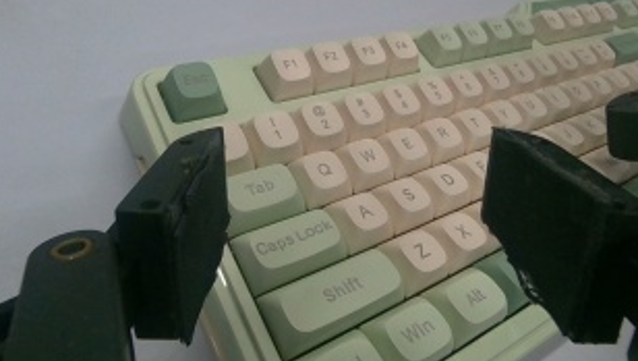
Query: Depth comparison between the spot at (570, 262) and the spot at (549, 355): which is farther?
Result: The spot at (549, 355)
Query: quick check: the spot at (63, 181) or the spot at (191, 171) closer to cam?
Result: The spot at (191, 171)
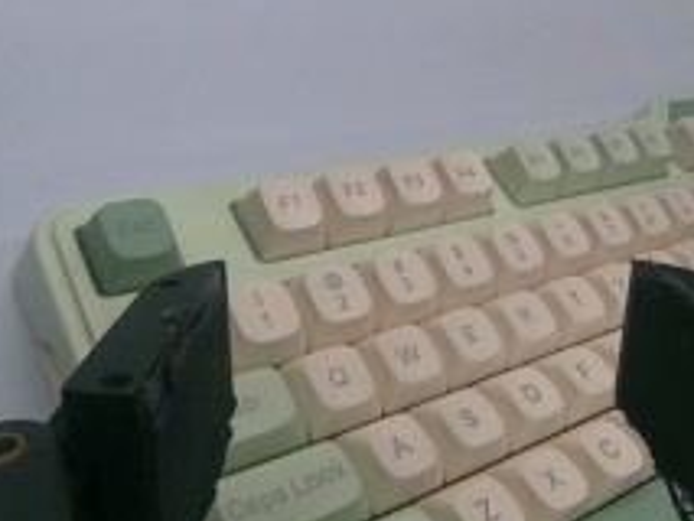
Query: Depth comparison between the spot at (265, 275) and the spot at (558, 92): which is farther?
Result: The spot at (558, 92)
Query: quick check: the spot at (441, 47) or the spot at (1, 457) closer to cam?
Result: The spot at (1, 457)
